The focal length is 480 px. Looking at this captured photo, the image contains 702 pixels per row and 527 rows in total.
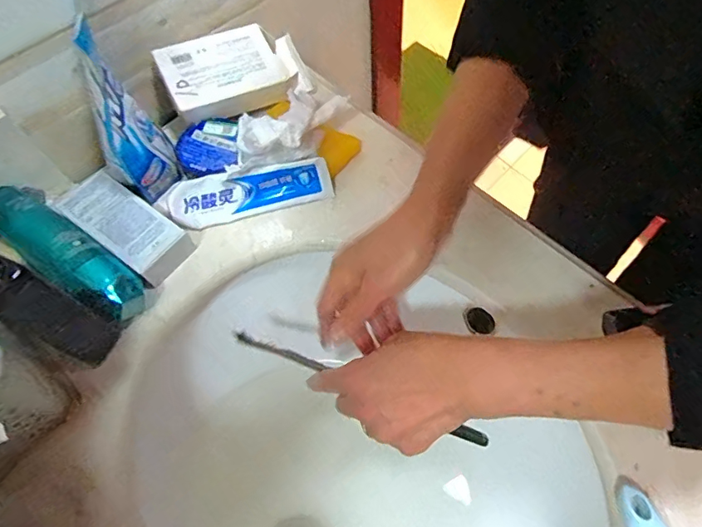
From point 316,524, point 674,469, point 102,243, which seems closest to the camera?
point 674,469

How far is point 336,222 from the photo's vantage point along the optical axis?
1.543 ft

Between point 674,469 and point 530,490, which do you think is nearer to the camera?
point 674,469

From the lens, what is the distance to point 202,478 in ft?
1.612

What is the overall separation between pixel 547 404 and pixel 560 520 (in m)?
0.223

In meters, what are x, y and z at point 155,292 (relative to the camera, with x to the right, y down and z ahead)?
(-0.170, 0.025, 0.440)

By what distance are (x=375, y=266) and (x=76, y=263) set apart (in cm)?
24.2

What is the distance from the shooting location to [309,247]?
0.467 m

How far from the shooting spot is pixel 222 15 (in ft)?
1.706

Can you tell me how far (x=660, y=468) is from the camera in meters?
0.355

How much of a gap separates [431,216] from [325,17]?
15.64 inches

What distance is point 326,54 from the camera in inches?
25.63

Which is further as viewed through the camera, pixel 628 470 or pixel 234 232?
pixel 234 232

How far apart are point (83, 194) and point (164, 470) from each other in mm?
269

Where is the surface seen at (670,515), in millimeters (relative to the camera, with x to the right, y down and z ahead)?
(240, 190, 341)

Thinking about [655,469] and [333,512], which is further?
[333,512]

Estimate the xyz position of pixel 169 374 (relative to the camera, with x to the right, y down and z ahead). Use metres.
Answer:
(-0.182, 0.112, 0.505)

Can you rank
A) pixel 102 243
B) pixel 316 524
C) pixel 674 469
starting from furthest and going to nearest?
pixel 316 524
pixel 102 243
pixel 674 469

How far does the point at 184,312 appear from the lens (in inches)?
17.66

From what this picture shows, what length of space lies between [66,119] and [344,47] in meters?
0.360

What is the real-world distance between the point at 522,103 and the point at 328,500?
16.56 inches

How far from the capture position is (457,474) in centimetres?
48.9

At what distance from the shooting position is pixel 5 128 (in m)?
0.436
